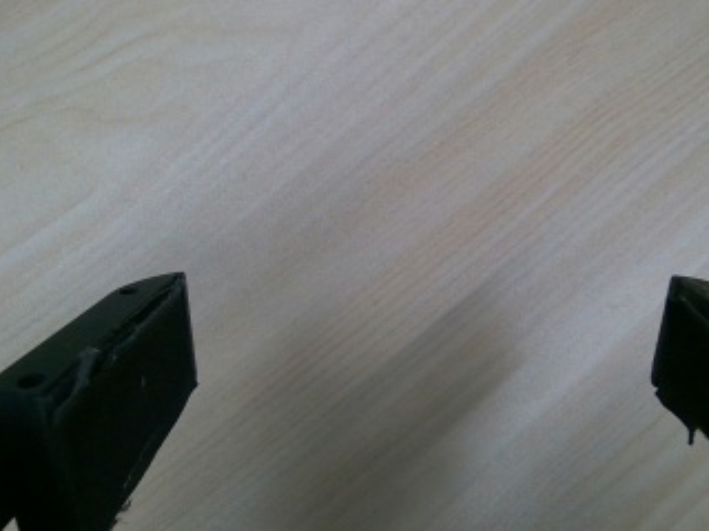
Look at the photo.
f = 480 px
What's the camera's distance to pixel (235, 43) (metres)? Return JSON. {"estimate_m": 0.14}
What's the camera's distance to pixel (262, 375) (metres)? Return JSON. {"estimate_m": 0.13}
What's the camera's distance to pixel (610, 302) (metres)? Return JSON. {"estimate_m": 0.13}
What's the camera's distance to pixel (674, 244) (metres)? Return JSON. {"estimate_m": 0.14}
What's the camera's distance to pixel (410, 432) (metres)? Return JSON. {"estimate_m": 0.13}
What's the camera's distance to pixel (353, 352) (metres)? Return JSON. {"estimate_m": 0.13}
